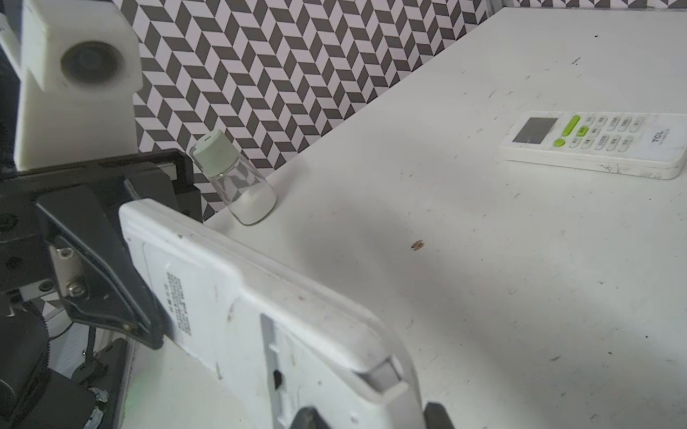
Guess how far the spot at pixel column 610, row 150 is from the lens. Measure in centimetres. 27.9cm
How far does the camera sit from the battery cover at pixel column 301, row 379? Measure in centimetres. 8.5cm
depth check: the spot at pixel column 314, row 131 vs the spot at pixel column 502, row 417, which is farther the spot at pixel column 314, row 131
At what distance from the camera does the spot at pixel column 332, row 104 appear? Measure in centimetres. 65.3cm
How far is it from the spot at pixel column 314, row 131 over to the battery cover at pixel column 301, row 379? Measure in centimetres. 60.1cm
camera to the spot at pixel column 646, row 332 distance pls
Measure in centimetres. 19.1cm
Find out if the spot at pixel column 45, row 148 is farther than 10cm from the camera yes
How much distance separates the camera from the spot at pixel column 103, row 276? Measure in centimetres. 16.5cm
